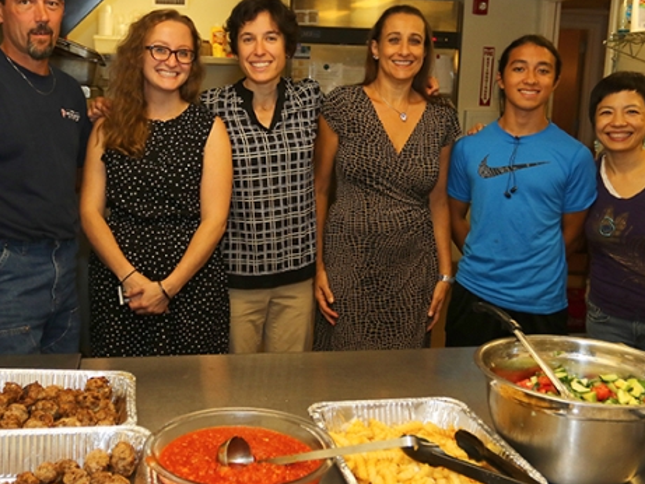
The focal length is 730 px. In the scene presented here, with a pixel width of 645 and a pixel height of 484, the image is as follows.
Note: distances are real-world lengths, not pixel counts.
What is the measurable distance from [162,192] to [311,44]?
338cm

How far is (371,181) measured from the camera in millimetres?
2298

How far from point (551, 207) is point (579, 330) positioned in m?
2.25

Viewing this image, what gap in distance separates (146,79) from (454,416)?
4.24 feet

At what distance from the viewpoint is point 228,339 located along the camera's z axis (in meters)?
2.24

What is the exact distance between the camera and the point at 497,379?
1.16m

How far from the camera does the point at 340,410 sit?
127cm

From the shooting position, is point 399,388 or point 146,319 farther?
point 146,319

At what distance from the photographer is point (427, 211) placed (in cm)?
238

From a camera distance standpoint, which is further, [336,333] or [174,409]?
[336,333]

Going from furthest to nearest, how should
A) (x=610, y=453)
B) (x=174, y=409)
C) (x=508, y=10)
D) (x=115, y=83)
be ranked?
(x=508, y=10) → (x=115, y=83) → (x=174, y=409) → (x=610, y=453)

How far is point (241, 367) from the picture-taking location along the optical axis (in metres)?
1.54

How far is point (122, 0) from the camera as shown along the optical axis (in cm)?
544

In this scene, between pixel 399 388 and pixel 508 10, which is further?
pixel 508 10

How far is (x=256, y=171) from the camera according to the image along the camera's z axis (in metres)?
2.19

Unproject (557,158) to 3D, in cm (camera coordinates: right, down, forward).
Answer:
(69, -25, 220)

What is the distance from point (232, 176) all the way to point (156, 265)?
0.36 m

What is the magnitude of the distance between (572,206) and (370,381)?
41.6 inches

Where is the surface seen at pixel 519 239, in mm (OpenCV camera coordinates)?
(583, -7, 2196)

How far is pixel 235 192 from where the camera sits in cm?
221

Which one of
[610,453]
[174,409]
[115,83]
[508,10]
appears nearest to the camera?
[610,453]

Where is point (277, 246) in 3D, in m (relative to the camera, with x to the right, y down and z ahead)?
(-0.14, 0.02, 2.25)

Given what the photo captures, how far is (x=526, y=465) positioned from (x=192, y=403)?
0.60 m
